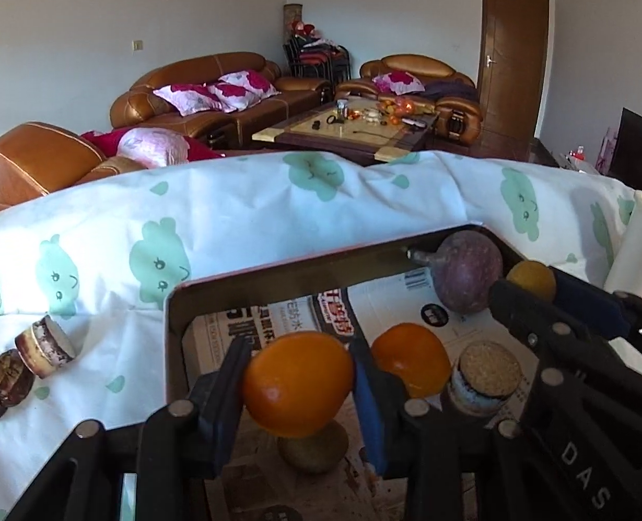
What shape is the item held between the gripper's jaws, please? Round, roughly a sphere
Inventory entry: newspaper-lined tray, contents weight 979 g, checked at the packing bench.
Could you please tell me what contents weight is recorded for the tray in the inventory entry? The recorded contents weight is 979 g.
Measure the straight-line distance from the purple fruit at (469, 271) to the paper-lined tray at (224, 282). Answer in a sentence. As the crow flies, the purple fruit at (469, 271) to the paper-lined tray at (224, 282) is 13.2 centimeters.
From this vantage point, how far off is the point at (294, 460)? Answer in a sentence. The point at (294, 460) lies at roughly 11.0 centimeters from the camera.
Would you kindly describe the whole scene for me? A black gripper is reaching into a dark tray lined with newspaper, which holds several round, fruit-like items and a corked jar-like object. The tray rests on a white cloth printed with green smiling shapes. Behind it is a living room with brown seating, a low table and a wooden door.
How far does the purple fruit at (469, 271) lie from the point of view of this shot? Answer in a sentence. Relative to the camera, the purple fruit at (469, 271) sits at a depth of 16.5 centimeters.
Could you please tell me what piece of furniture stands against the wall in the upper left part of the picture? It is a brown leather-look sofa with pink and white cushions on it.
